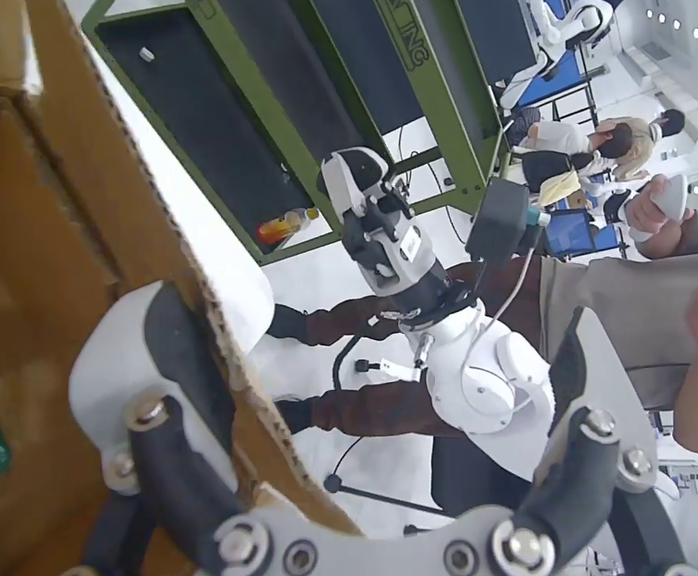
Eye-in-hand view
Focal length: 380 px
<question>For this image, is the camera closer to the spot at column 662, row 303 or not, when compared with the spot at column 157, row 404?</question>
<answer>no</answer>
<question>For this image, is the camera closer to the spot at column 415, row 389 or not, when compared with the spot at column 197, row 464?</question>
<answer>no</answer>
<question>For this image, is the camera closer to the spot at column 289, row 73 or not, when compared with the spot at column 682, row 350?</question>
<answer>no</answer>
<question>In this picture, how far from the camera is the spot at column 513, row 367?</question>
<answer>33.4 centimetres</answer>
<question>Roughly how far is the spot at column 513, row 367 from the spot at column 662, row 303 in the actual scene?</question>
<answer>49.2 centimetres</answer>
